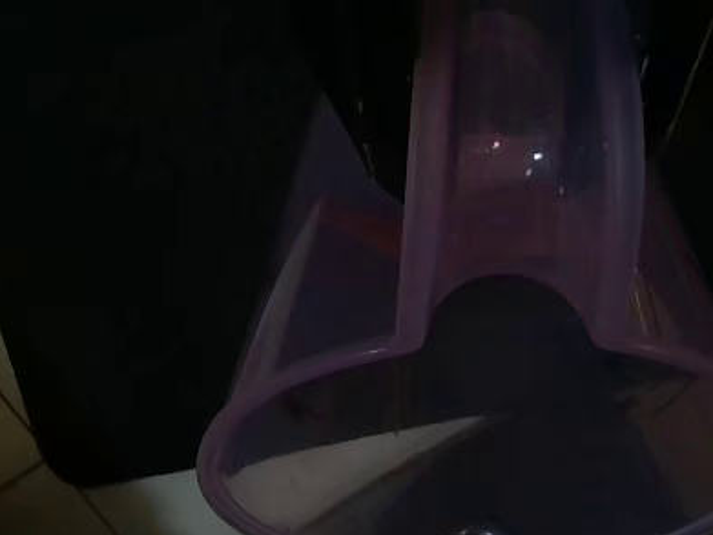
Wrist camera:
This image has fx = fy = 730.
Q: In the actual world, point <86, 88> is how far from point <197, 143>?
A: approx. 10.6 centimetres
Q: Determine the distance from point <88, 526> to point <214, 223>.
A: approx. 36.1 centimetres
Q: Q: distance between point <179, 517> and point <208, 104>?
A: approx. 41.1 centimetres
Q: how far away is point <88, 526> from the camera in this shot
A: approx. 76.3 centimetres
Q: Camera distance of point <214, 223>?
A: approx. 64.7 centimetres
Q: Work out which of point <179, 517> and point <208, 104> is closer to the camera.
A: point <208, 104>
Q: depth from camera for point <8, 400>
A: approx. 72.1 centimetres
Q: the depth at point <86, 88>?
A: approx. 64.3 centimetres
